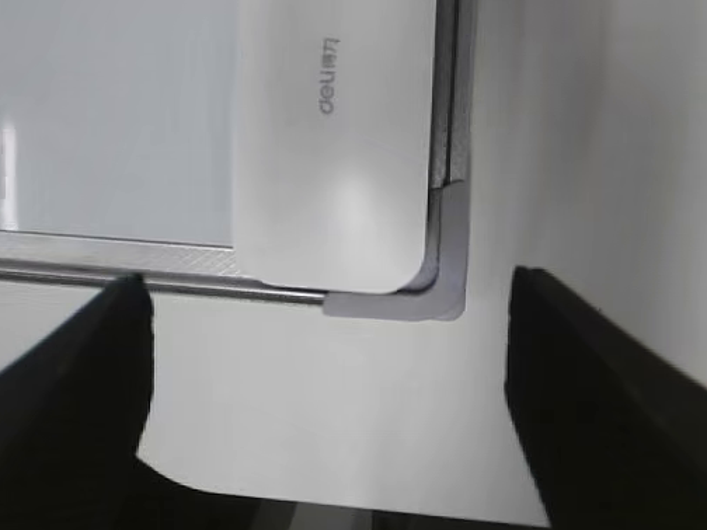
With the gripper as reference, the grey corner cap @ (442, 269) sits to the right.
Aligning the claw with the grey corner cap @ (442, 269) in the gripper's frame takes 40 millimeters right and 49 millimeters down.
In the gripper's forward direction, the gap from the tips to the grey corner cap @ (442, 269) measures 92 millimeters.
